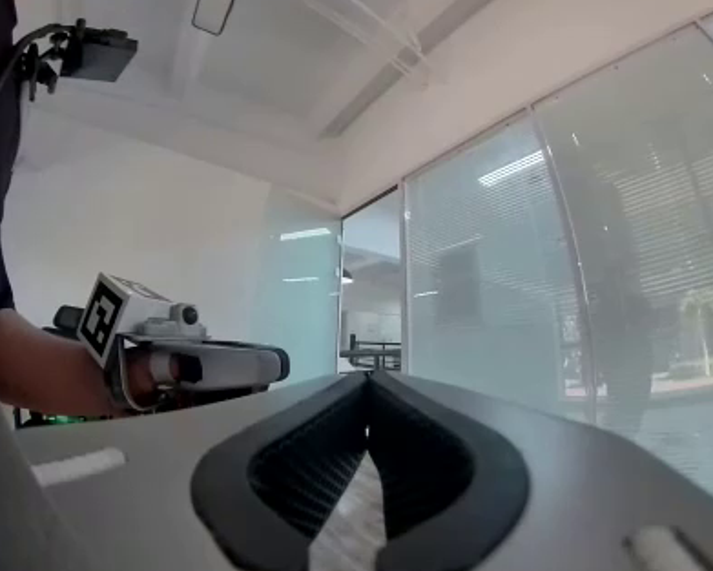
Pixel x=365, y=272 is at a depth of 7.6 feet.
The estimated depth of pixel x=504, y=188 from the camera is 4.2 feet.
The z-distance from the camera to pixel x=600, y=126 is 2.7 feet.
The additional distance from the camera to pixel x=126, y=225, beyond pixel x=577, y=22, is 2.2 feet.
